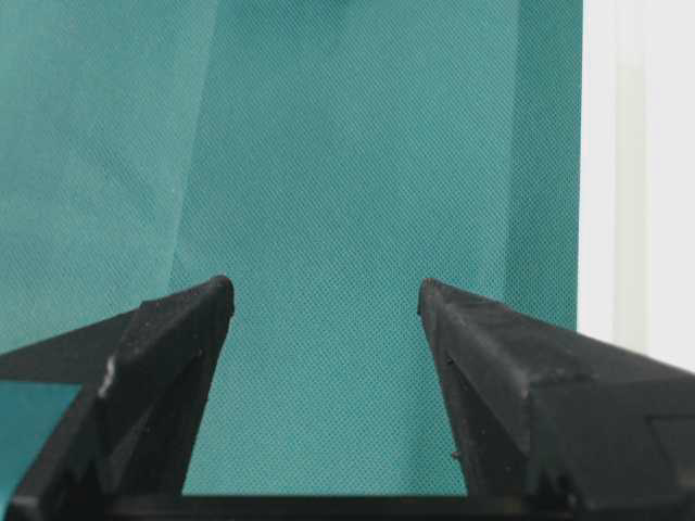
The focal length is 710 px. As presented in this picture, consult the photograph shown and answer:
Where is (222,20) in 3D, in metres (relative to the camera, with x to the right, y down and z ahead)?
(-0.046, -0.096, 0.269)

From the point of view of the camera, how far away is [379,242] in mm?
256

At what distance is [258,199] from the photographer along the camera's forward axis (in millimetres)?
256

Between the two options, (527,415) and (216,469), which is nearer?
(527,415)

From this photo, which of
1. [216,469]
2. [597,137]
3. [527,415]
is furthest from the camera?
[597,137]

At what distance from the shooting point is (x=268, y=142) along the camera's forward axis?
0.855 ft

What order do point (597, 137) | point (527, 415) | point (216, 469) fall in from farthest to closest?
point (597, 137) > point (216, 469) > point (527, 415)

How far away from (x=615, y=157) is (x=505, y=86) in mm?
49

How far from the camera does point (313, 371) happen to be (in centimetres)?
24.6

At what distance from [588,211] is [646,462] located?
0.185 meters

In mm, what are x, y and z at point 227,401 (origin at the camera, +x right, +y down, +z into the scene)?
(-40, 45, 242)

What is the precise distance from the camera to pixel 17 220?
0.249 m

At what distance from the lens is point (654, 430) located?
0.261ft

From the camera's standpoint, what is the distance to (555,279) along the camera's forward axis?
0.843ft

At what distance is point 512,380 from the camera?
0.330 feet

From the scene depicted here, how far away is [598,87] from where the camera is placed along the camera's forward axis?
26.5 cm

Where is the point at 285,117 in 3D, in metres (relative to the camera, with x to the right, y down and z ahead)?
(-0.022, -0.057, 0.263)

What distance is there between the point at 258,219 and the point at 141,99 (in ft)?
0.207

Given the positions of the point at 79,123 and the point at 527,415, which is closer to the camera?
the point at 527,415

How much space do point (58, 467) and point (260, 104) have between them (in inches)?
8.05

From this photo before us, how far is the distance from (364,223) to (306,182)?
0.085 ft

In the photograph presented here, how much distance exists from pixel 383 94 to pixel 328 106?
22 mm
